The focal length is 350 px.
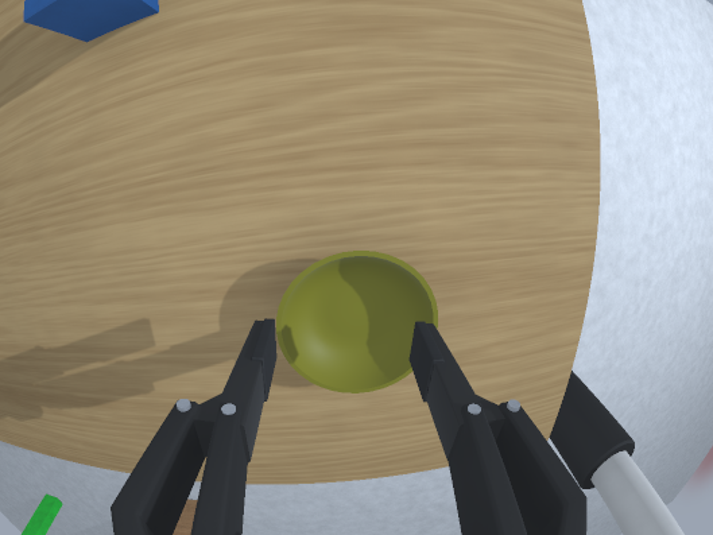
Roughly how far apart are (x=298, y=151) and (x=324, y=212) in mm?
38

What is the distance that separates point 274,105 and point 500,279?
0.18 metres

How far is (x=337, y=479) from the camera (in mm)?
279

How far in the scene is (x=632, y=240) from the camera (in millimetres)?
1160

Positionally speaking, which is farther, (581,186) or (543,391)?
(543,391)

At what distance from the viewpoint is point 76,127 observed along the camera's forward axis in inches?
6.39

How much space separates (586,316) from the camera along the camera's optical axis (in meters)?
1.25

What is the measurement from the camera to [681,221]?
3.801 feet

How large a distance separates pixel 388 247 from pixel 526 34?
0.17 metres

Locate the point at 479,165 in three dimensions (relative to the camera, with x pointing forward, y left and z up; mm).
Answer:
(196, -75, 62)

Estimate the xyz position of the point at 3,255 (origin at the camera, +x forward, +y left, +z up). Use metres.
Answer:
(0.182, 0.296, 0.011)

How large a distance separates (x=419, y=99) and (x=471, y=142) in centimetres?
4.0

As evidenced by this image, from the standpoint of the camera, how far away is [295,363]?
0.20 metres

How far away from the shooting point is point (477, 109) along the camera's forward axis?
185mm

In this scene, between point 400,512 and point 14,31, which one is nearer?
point 14,31

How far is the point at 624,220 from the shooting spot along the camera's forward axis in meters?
1.13

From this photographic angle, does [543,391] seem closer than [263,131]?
No
